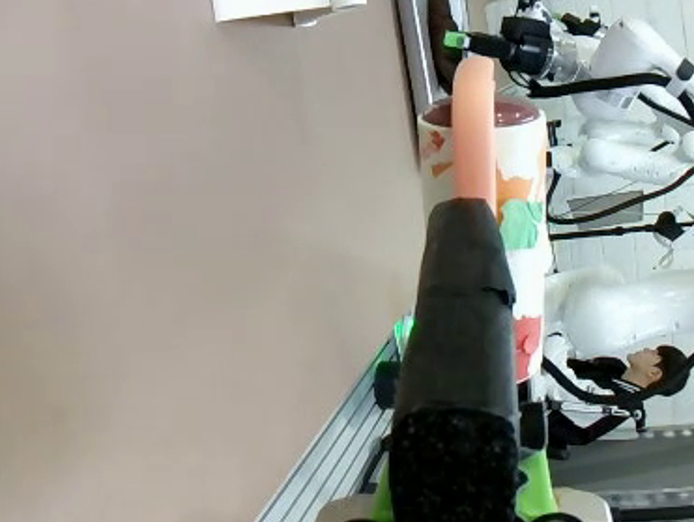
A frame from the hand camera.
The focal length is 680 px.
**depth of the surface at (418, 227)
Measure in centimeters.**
85.0 cm from the camera.

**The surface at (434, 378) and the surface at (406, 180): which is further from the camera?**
The surface at (406, 180) is the more distant one.

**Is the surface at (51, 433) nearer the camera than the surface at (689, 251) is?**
Yes.

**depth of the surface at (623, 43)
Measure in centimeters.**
Roughly 95.1 cm from the viewpoint.

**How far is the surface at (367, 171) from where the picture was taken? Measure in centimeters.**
It's 70.8 cm away.

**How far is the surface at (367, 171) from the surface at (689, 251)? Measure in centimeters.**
Approximately 348.6 cm.

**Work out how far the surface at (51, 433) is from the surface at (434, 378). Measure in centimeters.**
About 26.1 cm.

